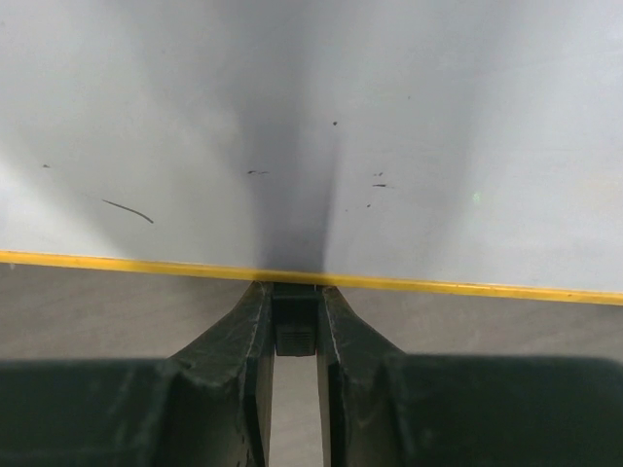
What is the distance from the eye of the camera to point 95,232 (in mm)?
135

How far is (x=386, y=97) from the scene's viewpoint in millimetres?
126

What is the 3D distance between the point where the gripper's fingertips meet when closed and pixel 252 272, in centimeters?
1.8

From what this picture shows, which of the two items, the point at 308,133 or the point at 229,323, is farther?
the point at 308,133

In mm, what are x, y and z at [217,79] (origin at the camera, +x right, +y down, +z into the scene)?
(-27, -44, 120)

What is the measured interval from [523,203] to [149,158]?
0.385ft

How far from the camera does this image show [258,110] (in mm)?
123

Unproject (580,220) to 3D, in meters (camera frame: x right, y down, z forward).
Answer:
(0.088, -0.004, 0.138)

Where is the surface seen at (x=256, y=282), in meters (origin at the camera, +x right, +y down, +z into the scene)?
(-0.019, 0.017, 0.145)

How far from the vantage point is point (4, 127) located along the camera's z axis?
12.3 centimetres

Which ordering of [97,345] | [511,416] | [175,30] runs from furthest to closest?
[97,345]
[175,30]
[511,416]

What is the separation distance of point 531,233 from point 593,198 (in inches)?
0.83

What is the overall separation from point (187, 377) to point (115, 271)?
13.4cm

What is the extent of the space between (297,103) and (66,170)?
0.073m

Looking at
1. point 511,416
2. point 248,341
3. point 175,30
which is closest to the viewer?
point 511,416

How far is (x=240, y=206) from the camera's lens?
5.07 inches

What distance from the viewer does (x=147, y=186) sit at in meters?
0.127

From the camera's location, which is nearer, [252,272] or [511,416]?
[511,416]

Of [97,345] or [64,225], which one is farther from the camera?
[97,345]

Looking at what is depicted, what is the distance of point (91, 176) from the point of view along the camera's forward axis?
0.127 m

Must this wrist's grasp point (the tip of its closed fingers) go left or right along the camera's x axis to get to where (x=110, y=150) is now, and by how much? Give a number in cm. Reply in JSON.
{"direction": "left", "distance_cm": 5.5}

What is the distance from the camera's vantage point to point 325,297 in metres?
0.126

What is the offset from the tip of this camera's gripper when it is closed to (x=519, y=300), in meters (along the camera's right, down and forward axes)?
(0.089, 0.007, 0.021)

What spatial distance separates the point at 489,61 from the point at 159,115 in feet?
0.323

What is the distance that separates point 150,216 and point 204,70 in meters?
0.047

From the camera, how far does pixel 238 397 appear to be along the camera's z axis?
0.055 m

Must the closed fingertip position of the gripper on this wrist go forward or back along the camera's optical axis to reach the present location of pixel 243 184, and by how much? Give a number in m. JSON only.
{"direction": "back", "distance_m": 0.023}
